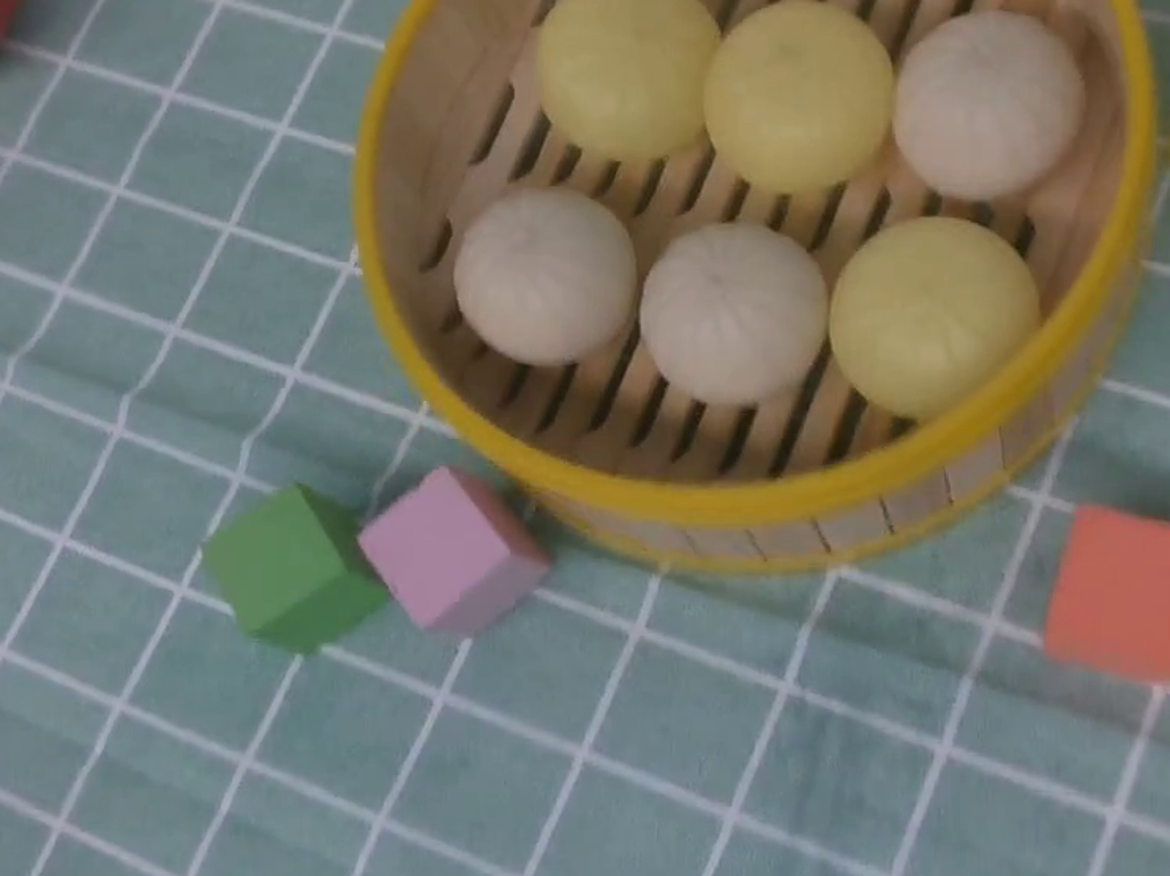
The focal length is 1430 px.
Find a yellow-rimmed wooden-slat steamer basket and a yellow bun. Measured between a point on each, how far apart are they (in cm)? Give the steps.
Yellow-rimmed wooden-slat steamer basket: pixel (798, 482), depth ≈ 35.0 cm
Yellow bun: pixel (629, 32), depth ≈ 40.4 cm
Offset across the image ≈ 13.5 cm
Depth offset = 40.4 − 35.0 = 5.4 cm
Distance = √(offset across the image² + depth offset²) = √(13.5² + 5.4²) = 14.5 cm
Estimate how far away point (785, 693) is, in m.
0.403
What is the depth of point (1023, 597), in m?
0.398
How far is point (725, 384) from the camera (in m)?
0.376
